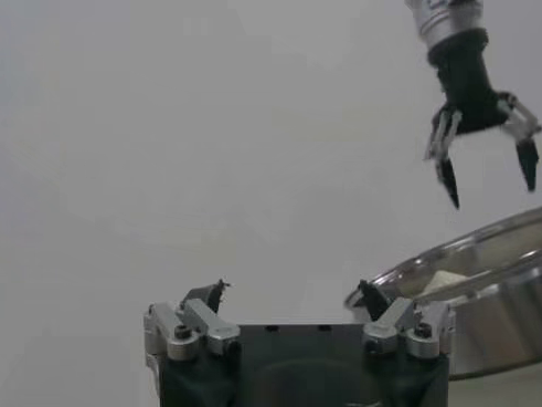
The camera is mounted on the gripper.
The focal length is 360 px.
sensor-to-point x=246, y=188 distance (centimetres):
70
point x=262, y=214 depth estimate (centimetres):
69
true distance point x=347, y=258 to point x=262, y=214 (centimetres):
18
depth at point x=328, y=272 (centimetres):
68
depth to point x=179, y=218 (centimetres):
68
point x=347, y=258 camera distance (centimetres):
69
